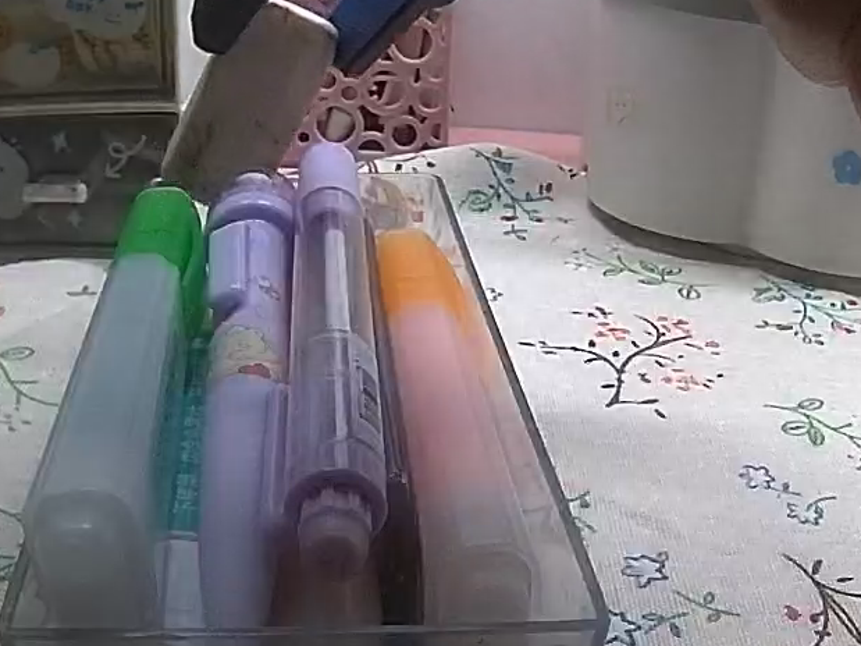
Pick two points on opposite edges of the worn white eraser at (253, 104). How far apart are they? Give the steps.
Actual size: about 2.5 cm
Edge pixels: (201, 77), (297, 128)
Size in pixels = sqrt((297 - 201)^2 + (128 - 77)^2) = 109 px
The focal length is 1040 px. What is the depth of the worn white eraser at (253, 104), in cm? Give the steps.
Distance = focal length * actual size / size in pixels = 1040 * 2.5 / 109 = 23.9 cm
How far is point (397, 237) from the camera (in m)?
0.209
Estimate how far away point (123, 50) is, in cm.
27.4
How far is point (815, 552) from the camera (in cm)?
19.4
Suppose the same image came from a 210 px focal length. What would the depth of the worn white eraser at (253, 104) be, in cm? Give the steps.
Distance = focal length * actual size / size in pixels = 210 * 2.5 / 109 = 4.8 cm
